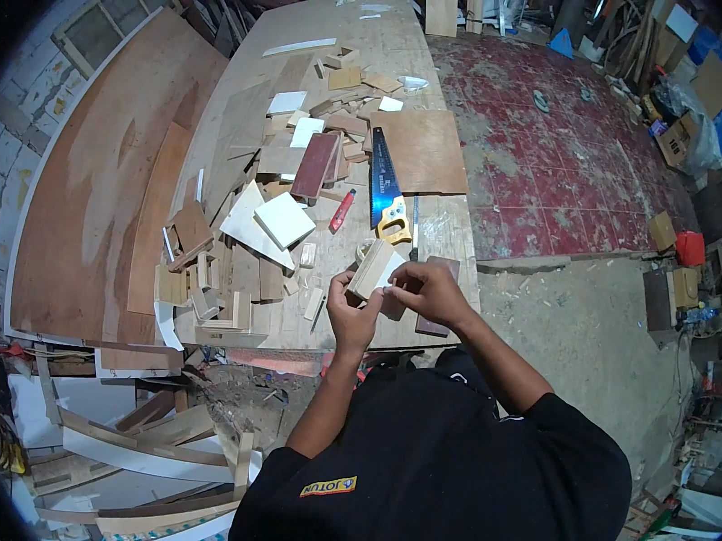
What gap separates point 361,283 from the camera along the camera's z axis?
1.416 ft

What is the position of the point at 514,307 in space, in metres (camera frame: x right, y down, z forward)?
(0.869, 0.205, 1.399)

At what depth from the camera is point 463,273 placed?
764 mm

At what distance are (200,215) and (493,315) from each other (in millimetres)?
1485

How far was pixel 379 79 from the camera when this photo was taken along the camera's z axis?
3.212ft

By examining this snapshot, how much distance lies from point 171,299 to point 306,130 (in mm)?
736

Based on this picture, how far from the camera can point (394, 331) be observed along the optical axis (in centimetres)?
75.0

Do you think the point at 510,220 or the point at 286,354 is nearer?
the point at 286,354

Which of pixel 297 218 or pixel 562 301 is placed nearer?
pixel 297 218

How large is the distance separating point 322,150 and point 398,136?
25.4 centimetres

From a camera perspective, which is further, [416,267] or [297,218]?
[297,218]

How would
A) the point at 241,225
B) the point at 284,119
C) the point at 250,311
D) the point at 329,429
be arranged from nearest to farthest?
the point at 329,429 < the point at 250,311 < the point at 241,225 < the point at 284,119

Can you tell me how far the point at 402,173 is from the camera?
82.6 cm

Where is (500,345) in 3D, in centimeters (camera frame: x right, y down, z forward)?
(21.3, 11.5, 37.9)

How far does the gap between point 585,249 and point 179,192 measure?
219.2 cm

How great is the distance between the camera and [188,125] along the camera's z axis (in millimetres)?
1379

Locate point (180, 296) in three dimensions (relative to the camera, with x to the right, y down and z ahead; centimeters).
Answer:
(-60.3, 8.1, 78.1)

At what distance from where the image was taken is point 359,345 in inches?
16.26

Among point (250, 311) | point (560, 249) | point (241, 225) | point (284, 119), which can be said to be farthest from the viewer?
point (560, 249)

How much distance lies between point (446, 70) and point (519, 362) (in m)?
2.234

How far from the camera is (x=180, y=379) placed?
4.589 feet

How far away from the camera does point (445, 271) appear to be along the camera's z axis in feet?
1.267

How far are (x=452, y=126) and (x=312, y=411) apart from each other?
94.0 centimetres
